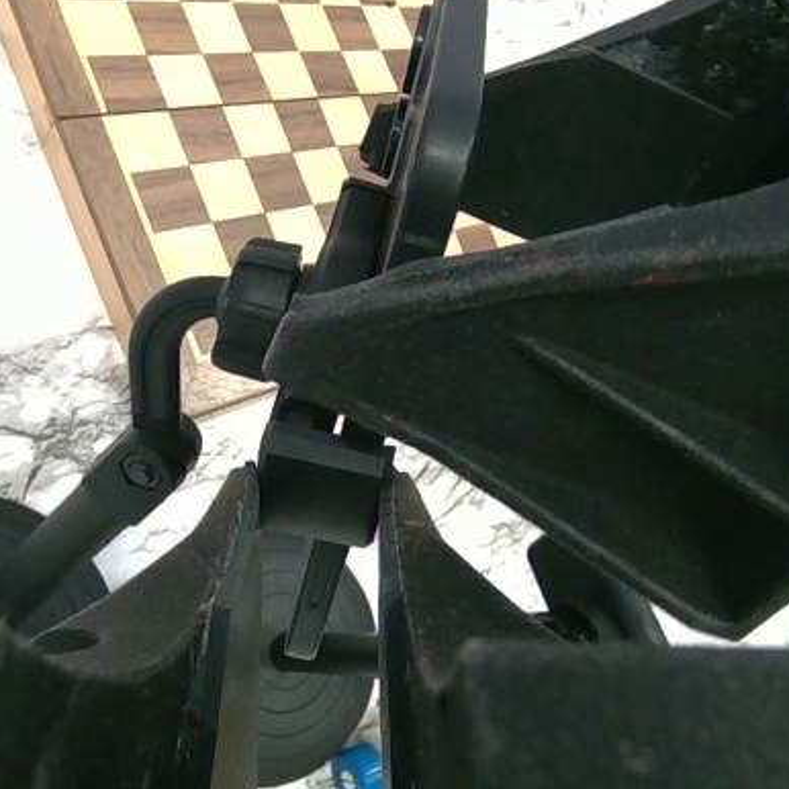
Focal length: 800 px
[request] How far in front of the tool tip does the brown wooden chessboard @ (209, 43) sit along the gripper's axis, ignoring sideways offset?
a. 159 mm
b. 316 mm
[reply] b
[request] Looking at the gripper, is the brown wooden chessboard @ (209, 43) off to its left or its right?
a. left
b. right
[reply] a
